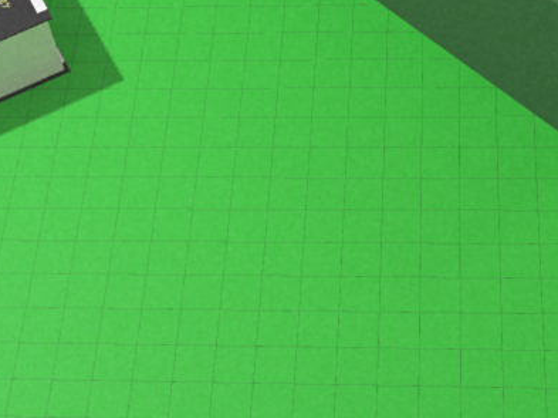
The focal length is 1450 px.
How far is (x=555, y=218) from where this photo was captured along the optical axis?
1.717 ft

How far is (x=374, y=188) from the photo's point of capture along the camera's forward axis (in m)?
0.538

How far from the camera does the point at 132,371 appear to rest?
50.6cm

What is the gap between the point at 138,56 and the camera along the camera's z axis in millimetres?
583
